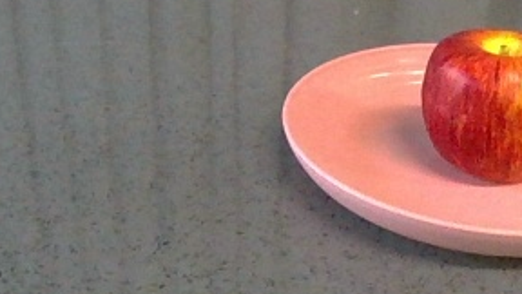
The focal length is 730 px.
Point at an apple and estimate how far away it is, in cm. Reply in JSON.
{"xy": [501, 97], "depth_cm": 31.1}
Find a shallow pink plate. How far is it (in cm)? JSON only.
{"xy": [352, 118], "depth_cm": 39.6}
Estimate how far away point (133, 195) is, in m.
0.346
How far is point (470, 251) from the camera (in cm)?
28.7
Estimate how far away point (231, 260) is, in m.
0.301
